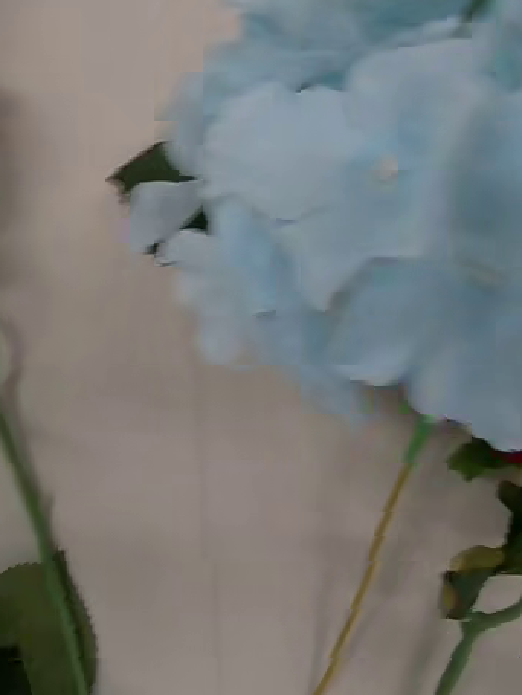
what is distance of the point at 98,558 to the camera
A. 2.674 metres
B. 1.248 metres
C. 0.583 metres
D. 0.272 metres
D
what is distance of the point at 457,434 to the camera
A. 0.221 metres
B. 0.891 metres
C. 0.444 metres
A
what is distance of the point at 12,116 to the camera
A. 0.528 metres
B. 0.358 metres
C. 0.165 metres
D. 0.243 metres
D
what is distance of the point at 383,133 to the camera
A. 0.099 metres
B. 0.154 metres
A
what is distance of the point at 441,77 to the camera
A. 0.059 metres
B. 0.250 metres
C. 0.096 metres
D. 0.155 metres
C
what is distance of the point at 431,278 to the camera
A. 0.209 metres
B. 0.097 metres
B
